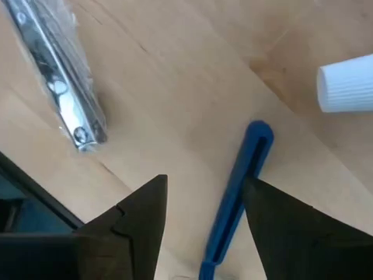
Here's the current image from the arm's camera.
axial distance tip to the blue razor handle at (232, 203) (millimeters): 11
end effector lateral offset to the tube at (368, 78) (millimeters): right: 44
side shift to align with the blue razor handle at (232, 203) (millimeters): right: 12
